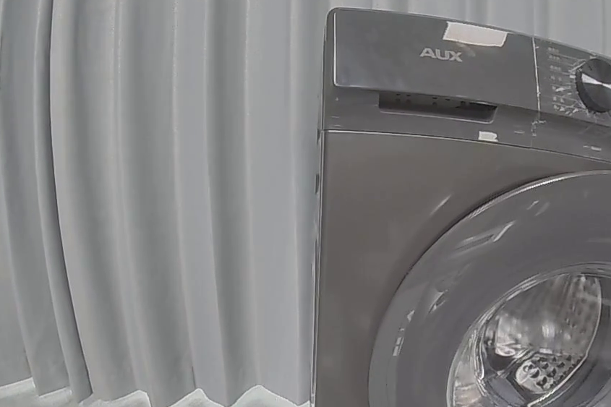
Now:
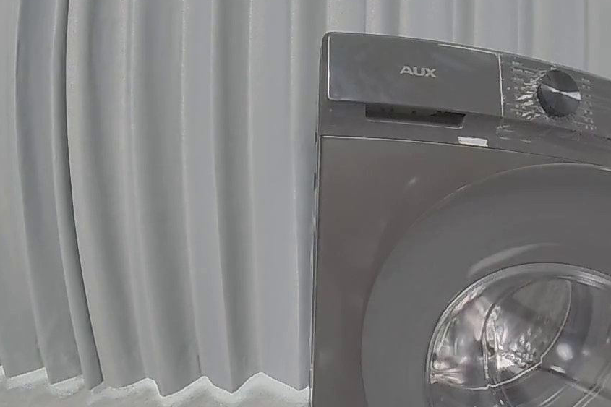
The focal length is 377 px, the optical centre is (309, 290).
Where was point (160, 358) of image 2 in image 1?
[152, 371]
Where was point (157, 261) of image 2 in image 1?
[148, 268]
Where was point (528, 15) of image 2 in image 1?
[543, 3]
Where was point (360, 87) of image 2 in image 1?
[372, 73]
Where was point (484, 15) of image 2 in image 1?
[497, 2]
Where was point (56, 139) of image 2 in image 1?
[39, 137]
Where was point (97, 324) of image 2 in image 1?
[86, 335]
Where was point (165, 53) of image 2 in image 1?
[155, 45]
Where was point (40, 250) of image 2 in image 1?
[25, 256]
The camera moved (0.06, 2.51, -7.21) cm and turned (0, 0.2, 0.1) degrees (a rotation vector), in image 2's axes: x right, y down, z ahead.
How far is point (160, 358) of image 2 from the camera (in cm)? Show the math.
Same point in image 1: (152, 371)
Lens distortion: too large to triangulate
Depth: about 106.7 cm
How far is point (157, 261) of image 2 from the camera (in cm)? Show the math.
Same point in image 1: (148, 268)
Lens distortion: too large to triangulate
Depth: about 99.0 cm
